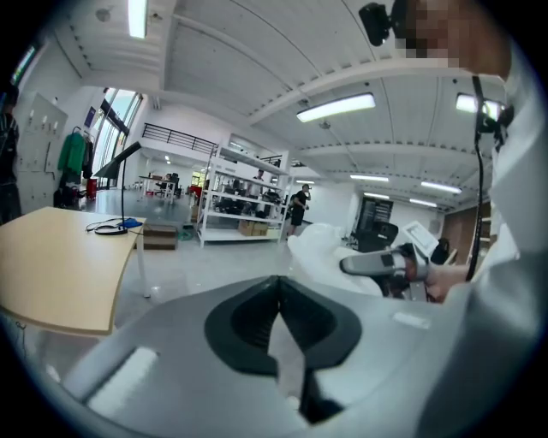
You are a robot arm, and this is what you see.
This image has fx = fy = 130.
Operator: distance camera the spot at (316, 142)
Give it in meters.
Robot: 3.05 meters
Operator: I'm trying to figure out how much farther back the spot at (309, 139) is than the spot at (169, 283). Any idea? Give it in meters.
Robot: 1.99 meters
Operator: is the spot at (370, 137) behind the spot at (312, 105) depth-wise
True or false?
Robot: True
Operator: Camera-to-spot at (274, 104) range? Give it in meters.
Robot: 1.81 meters
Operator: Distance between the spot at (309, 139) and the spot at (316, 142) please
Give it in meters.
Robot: 0.20 meters
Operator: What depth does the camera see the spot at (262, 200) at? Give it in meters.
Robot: 2.88 meters
